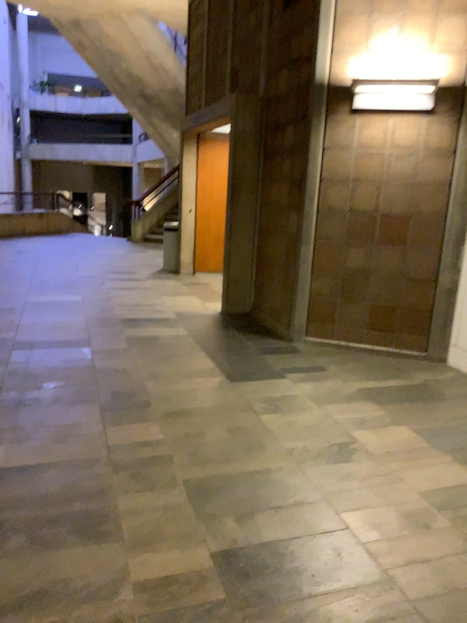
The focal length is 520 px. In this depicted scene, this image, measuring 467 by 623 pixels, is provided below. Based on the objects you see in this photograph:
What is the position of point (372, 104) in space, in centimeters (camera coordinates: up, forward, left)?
(160, 414, -112)

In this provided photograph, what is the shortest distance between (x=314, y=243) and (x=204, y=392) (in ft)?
5.79

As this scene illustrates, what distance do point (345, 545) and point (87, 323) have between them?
353 centimetres

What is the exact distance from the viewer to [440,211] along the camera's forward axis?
4.18 m

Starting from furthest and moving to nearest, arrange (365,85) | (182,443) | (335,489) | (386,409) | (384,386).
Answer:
(365,85)
(384,386)
(386,409)
(182,443)
(335,489)

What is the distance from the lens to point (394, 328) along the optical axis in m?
4.49

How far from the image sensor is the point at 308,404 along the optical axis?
341 cm

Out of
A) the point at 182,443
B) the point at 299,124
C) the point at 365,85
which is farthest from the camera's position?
the point at 299,124

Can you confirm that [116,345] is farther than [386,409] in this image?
Yes

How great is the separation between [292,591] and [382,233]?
3180mm

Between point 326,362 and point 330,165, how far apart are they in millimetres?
1655

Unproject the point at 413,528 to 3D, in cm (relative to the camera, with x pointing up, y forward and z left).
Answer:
(-94, 218, -76)

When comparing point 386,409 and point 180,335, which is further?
point 180,335

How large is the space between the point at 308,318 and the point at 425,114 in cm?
192

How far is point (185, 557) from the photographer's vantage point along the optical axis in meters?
1.93

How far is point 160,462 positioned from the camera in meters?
2.59

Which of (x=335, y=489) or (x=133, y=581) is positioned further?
(x=335, y=489)

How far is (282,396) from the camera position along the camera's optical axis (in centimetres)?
351

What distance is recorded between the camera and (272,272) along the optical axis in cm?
499

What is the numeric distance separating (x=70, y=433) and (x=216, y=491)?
3.13ft

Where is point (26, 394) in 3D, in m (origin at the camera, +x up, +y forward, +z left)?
(-0.57, 3.32, 1.32)

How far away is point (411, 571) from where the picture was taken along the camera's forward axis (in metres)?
1.92

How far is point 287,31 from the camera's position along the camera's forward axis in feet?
15.1
